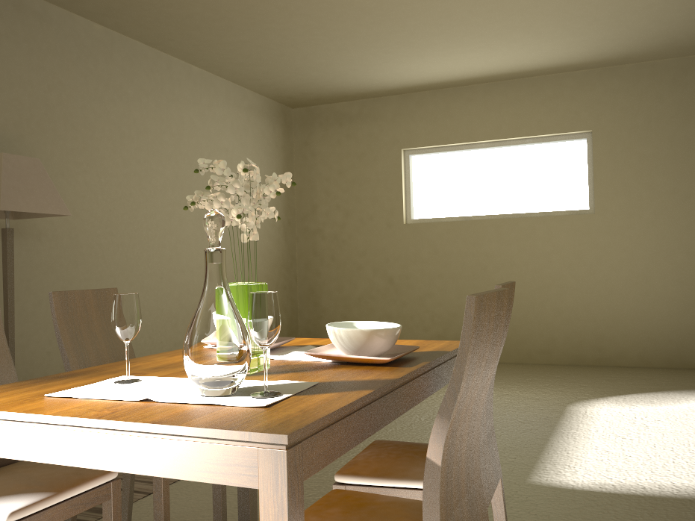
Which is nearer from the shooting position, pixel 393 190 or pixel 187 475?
pixel 187 475

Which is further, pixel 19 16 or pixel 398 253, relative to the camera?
pixel 398 253

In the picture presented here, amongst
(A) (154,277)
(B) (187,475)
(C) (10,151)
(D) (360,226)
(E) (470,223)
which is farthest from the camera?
(D) (360,226)

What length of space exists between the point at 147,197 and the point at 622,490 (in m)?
4.18

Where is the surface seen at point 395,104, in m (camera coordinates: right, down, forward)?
(0.54, -1.77, 7.46)

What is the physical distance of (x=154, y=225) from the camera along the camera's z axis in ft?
18.5

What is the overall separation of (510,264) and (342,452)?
585 cm

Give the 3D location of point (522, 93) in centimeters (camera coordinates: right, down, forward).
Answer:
(184, -175, 690)

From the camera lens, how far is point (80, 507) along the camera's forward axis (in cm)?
193

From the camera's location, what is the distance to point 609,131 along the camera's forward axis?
6.56 m

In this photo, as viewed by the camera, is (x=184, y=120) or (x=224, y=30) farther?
(x=184, y=120)

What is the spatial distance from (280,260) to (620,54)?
4119 mm

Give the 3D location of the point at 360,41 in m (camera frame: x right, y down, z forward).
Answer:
(0.11, -1.87, 5.64)

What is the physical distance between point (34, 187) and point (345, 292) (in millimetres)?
4288

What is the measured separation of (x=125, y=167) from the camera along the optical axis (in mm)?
5328

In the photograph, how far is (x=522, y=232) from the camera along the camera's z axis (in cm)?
691

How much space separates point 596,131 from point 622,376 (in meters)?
2.43

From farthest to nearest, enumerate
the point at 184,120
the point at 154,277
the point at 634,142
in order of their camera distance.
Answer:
the point at 634,142 > the point at 184,120 > the point at 154,277

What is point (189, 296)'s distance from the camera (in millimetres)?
6045

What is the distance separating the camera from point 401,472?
1.93 metres

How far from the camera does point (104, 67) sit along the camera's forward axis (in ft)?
16.9

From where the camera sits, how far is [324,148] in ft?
25.7

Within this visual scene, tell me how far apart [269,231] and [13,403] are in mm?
5907
